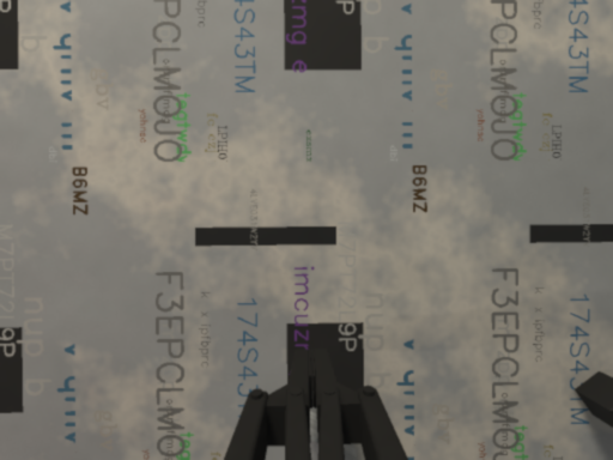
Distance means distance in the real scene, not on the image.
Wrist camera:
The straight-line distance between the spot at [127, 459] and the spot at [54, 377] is 6.8 cm.
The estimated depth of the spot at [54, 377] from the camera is 16.1 cm.
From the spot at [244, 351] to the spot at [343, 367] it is 6.3 cm.
